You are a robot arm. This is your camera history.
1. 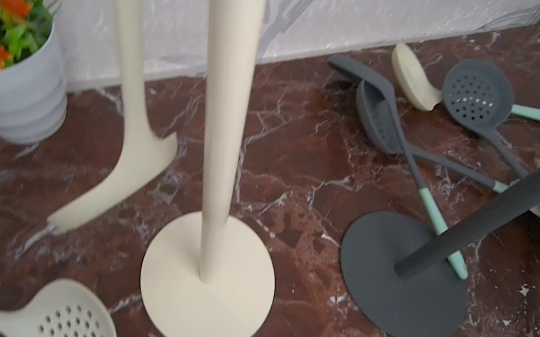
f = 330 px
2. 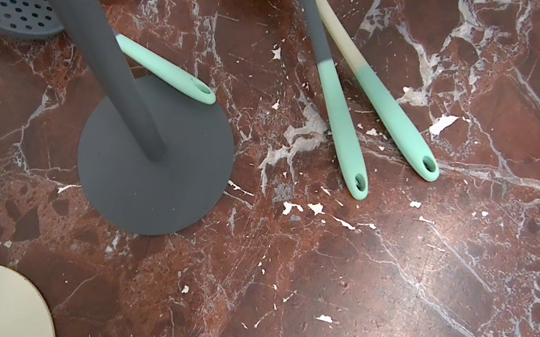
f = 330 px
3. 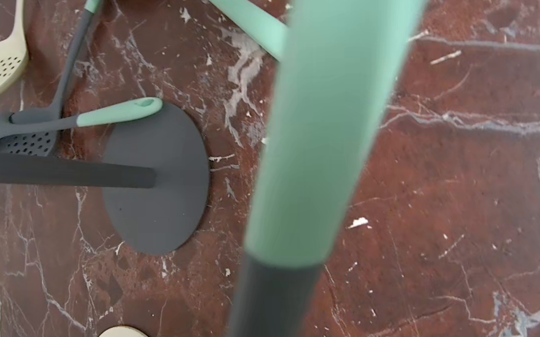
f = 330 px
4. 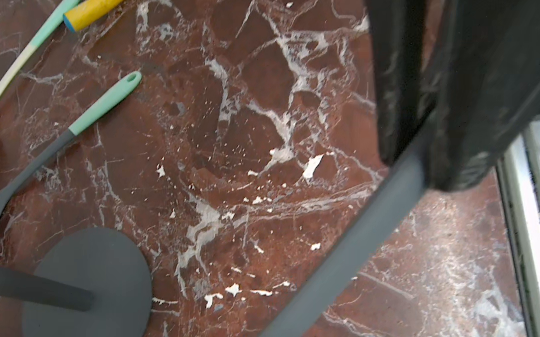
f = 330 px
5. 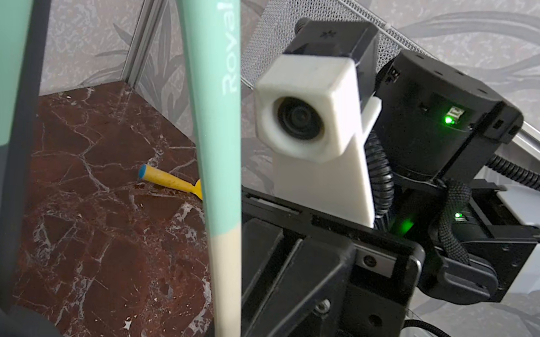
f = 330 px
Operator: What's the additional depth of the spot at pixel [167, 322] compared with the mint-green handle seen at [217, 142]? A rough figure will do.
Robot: Roughly 32 cm farther from the camera.
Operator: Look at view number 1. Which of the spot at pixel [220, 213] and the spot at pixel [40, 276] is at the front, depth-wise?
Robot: That would be the spot at pixel [220, 213].
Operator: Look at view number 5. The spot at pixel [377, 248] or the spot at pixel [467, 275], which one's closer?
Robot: The spot at pixel [377, 248] is the nearer one.
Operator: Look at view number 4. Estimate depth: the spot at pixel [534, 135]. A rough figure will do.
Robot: Roughly 33 cm from the viewpoint.
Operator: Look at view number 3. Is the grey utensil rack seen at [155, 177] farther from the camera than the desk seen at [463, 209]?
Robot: yes
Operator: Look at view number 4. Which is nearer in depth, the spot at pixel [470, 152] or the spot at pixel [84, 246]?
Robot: The spot at pixel [470, 152] is closer.
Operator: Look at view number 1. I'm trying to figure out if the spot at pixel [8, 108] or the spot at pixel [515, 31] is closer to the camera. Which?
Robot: I'd say the spot at pixel [8, 108].
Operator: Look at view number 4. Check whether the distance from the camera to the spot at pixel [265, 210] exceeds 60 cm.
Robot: no
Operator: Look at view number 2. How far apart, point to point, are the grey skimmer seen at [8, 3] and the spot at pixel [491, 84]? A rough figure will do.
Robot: I get 43 cm.
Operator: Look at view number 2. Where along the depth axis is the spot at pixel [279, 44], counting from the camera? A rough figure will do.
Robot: 33 cm or so.
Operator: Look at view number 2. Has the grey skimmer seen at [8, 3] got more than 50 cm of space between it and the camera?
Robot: no
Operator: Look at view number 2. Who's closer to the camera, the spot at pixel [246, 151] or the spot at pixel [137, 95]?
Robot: The spot at pixel [137, 95].
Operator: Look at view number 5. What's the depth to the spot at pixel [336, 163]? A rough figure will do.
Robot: 15 cm, roughly.
